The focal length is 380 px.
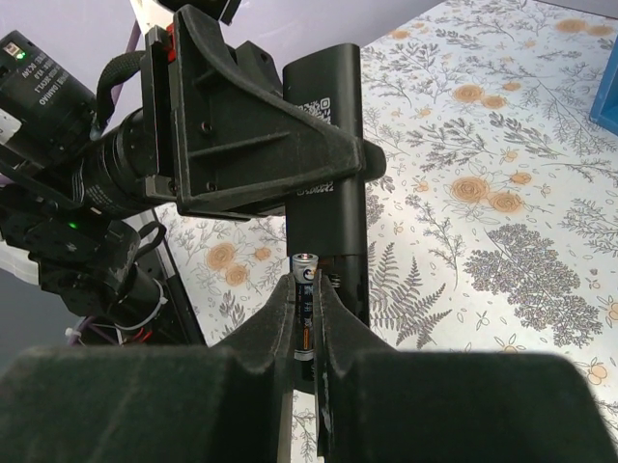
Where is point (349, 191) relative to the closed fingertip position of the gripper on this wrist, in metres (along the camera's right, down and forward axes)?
(0.017, -0.037, 0.004)

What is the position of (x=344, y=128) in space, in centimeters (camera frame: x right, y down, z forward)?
(1.4, -4.4, 15.6)

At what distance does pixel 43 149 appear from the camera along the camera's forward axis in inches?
8.45

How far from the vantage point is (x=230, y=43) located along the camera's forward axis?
23.70 inches

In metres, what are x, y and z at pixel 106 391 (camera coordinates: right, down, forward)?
(-0.017, 0.013, 0.032)

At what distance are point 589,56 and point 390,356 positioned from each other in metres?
0.65

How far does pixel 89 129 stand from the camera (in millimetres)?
224

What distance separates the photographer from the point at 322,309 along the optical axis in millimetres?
106

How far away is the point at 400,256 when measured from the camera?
398 mm

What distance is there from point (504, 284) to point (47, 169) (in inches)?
14.77

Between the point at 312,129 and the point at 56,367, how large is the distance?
136 mm

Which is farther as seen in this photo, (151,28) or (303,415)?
(303,415)

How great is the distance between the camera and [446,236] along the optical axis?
0.40m

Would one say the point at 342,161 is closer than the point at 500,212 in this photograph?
Yes

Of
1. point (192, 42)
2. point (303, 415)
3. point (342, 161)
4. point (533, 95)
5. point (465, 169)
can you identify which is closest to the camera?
point (342, 161)

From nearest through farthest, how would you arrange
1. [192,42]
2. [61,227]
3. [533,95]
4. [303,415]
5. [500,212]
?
[192,42] < [61,227] < [303,415] < [500,212] < [533,95]

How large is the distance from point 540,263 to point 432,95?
0.30 meters

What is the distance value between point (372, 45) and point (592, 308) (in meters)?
0.55

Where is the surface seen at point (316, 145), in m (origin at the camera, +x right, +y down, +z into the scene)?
(0.003, -0.037, 0.154)

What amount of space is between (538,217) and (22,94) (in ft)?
1.41

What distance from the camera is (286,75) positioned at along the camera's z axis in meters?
0.17

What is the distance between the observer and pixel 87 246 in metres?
0.28

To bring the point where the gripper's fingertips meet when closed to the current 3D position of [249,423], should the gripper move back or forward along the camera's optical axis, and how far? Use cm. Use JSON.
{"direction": "back", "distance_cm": 10.0}

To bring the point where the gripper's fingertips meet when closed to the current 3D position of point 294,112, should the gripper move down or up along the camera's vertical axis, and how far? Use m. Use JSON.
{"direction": "up", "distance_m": 0.071}

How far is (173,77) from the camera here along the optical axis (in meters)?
0.19

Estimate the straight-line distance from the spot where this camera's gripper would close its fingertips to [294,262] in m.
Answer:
0.01

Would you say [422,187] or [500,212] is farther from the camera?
[422,187]
